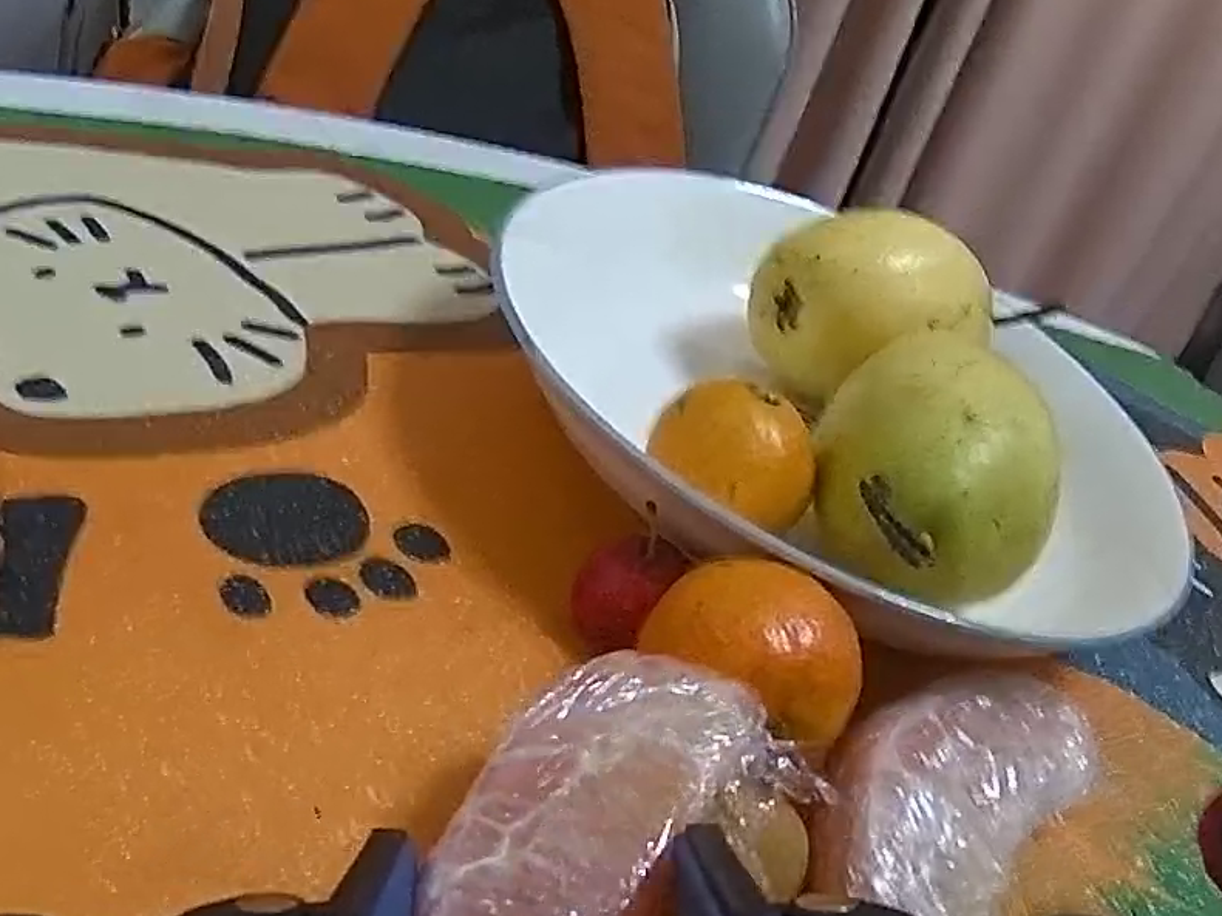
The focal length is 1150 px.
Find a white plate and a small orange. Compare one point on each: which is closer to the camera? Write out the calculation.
White plate: pixel (618, 272), depth ≈ 32.0 cm
Small orange: pixel (763, 627), depth ≈ 20.4 cm
Depths: 20.4 < 32.0
Answer: small orange
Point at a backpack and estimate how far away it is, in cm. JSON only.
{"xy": [488, 14], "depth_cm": 61.7}
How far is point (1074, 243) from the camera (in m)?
1.68
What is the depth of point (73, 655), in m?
0.20
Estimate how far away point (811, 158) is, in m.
1.53
